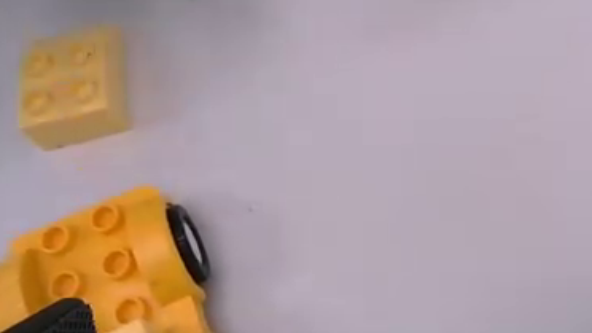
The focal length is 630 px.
whats the distance to the pale yellow block near (72, 102) from the gripper fingers
Answer:
6.9 inches
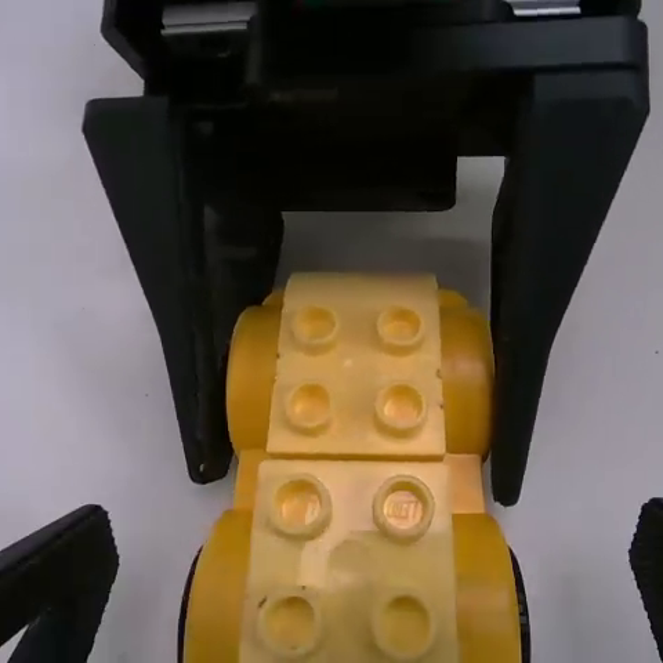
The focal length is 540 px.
whats the distance to the pale yellow block near (350, 580) from the gripper fingers
Answer:
0.4 inches
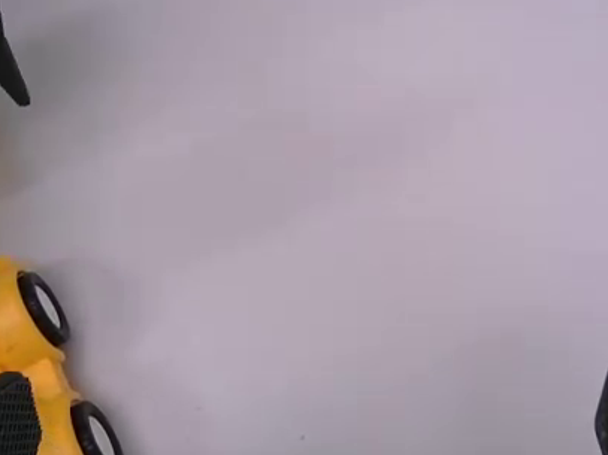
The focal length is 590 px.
whats the distance to the black wheel near (97, 440) from the gripper fingers
Answer:
4.3 inches
